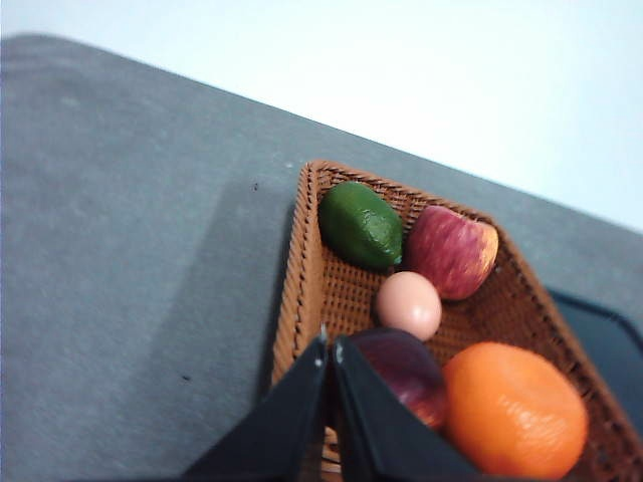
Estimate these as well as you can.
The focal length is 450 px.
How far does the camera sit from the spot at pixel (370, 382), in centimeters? 9.8 cm.
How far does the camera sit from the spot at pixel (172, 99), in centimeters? 58.4 cm.
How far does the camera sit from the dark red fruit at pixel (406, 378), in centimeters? 21.1 cm.
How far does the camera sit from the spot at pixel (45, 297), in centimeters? 26.4 cm.
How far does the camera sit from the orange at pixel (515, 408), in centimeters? 22.2 cm.
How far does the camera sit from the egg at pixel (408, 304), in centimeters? 30.0 cm.
